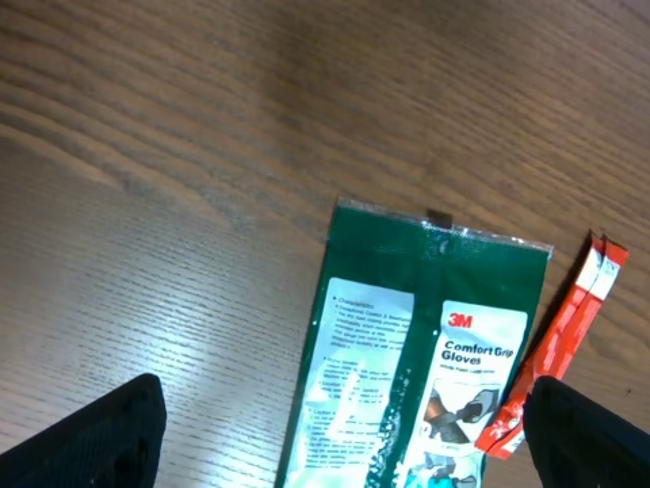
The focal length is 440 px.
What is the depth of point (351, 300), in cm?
25.0
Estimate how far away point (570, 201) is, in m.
0.271
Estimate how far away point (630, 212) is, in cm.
27.9
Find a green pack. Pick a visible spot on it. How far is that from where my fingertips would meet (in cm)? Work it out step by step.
Where the fingertips would meet: at (337, 400), depth ≈ 9.5 cm
Green pack: at (427, 298), depth ≈ 25.7 cm
Ahead = object depth - fingertip depth = 25.7 - 9.5 = 16.2 cm
Right of the fingertips ≈ 5.1 cm
Down from the fingertips ≈ -0.2 cm
Distance = √(ahead² + right² + down²) = √(16.2² + 5.1² + (-0.2)²) = 17.0 cm
